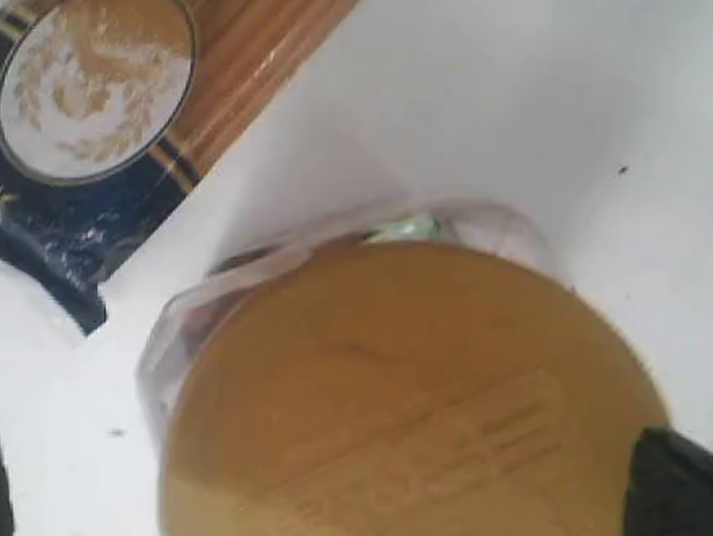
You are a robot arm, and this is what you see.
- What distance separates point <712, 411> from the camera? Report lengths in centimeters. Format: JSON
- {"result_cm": 30.3}
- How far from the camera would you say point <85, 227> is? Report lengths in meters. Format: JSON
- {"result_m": 0.261}
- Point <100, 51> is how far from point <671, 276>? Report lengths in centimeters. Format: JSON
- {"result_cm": 21.5}
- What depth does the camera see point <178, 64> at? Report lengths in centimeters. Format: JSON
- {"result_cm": 25.9}
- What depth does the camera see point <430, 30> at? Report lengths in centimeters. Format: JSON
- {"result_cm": 29.3}
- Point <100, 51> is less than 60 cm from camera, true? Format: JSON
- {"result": true}
